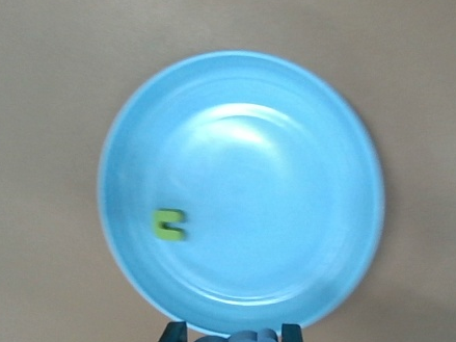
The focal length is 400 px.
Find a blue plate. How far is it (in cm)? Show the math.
Location: (241, 185)
Edge pixels: (98, 202), (381, 180)
Span in the image = √((381 - 98)² + (202 - 180)²) = 284 px
Physical span ≈ 19.7 cm
Distance = focal length · physical span / span in the image = 400 · 19.7 / 284 = 27.7 cm
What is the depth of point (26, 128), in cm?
32.5
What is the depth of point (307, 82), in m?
0.25
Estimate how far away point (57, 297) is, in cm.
34.8
